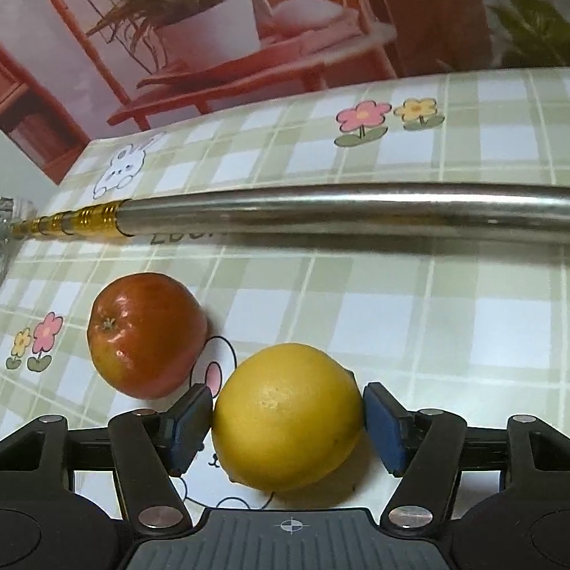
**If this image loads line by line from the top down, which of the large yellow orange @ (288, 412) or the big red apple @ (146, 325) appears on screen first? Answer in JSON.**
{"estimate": "the big red apple"}

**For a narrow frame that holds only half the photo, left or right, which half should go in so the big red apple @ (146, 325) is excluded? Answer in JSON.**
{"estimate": "right"}

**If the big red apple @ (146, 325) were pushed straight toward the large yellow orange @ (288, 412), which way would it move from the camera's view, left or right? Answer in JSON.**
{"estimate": "right"}

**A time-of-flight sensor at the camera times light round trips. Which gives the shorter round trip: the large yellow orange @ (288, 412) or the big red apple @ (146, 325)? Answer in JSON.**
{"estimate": "the large yellow orange"}

